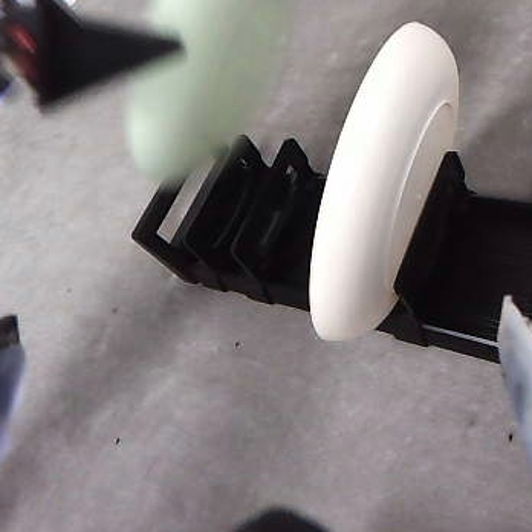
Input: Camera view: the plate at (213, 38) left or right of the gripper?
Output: Left.
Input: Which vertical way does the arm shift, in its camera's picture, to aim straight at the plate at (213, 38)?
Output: Up.
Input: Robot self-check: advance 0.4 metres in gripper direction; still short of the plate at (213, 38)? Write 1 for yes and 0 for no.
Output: 0
